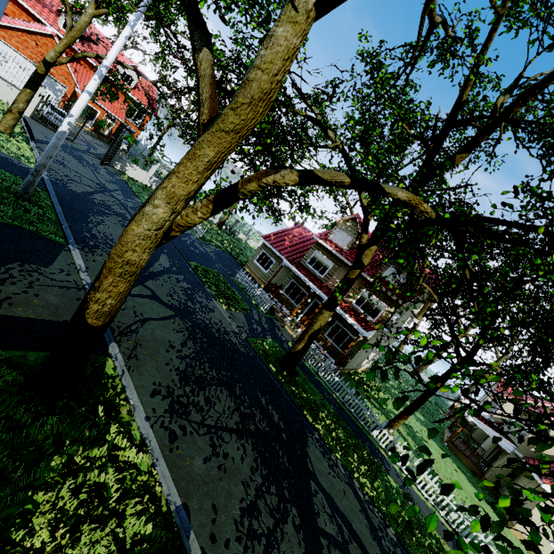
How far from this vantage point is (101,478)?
489 centimetres

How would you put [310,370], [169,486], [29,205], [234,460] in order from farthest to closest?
[310,370] → [29,205] → [234,460] → [169,486]

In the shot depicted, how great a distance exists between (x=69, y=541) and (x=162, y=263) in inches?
480

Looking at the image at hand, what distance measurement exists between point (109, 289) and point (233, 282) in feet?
52.2

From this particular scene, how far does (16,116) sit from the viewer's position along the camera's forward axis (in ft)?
47.5

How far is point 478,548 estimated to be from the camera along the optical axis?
100 inches

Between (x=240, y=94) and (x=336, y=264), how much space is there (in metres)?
18.2

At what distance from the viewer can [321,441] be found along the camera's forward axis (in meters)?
10.9

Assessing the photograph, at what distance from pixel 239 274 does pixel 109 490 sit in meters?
18.8

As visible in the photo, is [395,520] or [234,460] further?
[395,520]

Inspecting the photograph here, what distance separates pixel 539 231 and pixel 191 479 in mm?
8918

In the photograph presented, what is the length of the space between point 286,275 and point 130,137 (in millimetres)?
28229

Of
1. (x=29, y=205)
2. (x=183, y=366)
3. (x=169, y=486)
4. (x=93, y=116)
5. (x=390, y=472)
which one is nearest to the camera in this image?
(x=169, y=486)

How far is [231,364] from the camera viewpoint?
435 inches

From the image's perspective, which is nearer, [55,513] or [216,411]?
[55,513]

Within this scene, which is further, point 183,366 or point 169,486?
point 183,366

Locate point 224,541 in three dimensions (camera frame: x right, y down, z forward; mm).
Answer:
(-1007, 5014, 5500)

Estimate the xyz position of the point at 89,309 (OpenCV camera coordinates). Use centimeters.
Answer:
(-308, 53, 471)

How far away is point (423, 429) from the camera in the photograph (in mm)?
22017

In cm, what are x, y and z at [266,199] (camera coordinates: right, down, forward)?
(-27, -208, 761)

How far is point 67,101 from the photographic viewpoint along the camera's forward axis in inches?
1175

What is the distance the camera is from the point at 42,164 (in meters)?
10.1

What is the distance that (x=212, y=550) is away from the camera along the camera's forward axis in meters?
5.23
